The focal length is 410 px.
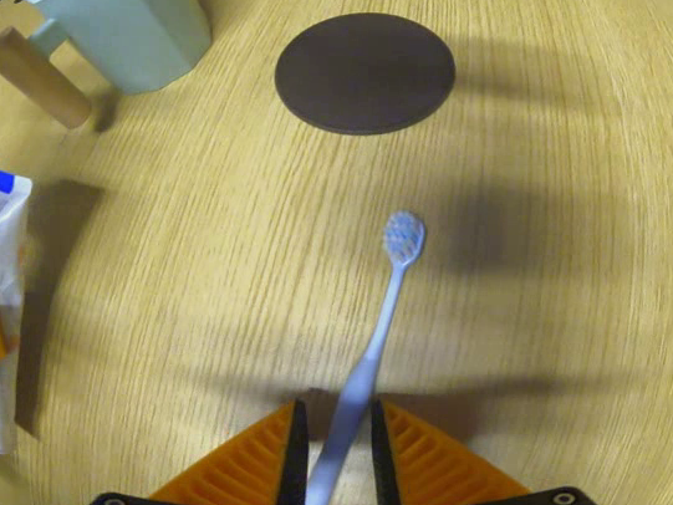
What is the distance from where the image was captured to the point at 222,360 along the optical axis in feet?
0.56

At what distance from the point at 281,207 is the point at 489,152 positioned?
0.10m

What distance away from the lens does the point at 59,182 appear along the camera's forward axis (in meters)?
0.20

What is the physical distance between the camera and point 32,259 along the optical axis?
196mm

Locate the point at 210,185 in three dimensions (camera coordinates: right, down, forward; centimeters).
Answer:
(-6.0, -3.7, 18.9)

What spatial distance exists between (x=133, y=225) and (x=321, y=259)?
0.10m

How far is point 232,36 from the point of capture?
0.21 meters

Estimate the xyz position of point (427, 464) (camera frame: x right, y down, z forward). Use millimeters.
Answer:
(26, 66, 98)

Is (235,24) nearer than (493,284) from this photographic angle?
No

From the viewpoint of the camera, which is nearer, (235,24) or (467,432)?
(467,432)

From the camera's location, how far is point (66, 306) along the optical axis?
185mm

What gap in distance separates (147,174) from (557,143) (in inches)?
8.16

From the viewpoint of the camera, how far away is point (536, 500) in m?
0.07

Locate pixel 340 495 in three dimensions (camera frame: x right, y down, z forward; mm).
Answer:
(3, 119, 148)

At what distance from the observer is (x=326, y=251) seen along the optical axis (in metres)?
0.17

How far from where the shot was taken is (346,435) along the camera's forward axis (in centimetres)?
15.2

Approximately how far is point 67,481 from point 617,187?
0.35 metres

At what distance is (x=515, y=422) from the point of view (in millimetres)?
149

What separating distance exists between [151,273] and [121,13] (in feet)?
0.50

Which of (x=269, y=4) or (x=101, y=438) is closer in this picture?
(x=101, y=438)
